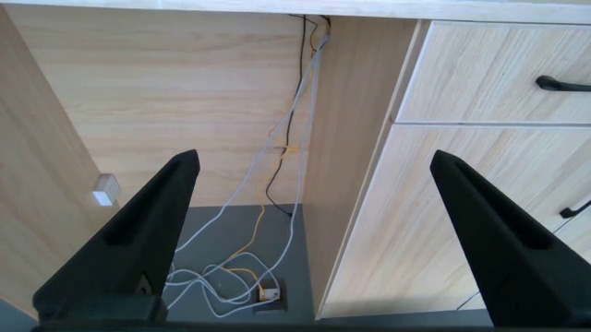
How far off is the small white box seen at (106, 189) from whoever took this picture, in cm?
roughly 103.5 cm
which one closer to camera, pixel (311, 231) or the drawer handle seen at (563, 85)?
the drawer handle seen at (563, 85)
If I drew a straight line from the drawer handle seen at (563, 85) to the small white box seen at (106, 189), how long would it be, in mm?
roughly 1175 mm
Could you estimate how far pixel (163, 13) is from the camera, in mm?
roughly 744 mm
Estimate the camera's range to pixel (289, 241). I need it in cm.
roughly 117.4 cm
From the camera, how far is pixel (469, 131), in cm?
roughly 41.2 cm
